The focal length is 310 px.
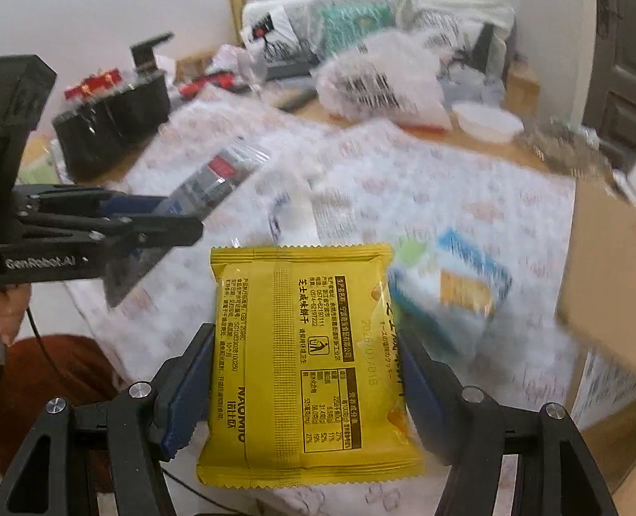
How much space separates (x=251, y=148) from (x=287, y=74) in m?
1.473

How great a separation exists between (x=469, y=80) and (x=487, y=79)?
113 mm

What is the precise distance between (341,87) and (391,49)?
0.376ft

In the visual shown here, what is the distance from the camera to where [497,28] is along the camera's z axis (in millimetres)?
990

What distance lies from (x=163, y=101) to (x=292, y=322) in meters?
0.635

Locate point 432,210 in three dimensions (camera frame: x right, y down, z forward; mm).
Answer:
(128, -53, 328)

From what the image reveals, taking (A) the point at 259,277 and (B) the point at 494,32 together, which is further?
(B) the point at 494,32

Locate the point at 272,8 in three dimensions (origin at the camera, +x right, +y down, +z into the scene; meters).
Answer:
(-0.282, -1.667, 1.558)

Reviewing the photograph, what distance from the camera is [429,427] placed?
7.6 cm

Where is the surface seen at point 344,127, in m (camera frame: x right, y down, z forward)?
(0.049, -0.230, 0.512)

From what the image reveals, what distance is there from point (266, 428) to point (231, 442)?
0.013m

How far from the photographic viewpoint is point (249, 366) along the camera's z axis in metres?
0.101

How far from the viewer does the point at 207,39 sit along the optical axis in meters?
1.707

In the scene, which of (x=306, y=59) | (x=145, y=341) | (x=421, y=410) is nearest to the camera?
(x=421, y=410)

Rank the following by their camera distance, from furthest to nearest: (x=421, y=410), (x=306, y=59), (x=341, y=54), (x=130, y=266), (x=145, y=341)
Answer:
(x=306, y=59)
(x=341, y=54)
(x=145, y=341)
(x=130, y=266)
(x=421, y=410)

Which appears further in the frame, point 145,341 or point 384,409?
point 145,341

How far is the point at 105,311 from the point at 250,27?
7.131 ft

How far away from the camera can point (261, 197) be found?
0.363m

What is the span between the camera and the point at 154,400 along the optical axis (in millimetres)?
69

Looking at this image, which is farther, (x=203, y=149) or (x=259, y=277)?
(x=203, y=149)

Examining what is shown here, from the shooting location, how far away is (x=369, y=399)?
97mm

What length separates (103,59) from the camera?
1.186 m

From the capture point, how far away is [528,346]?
198 mm
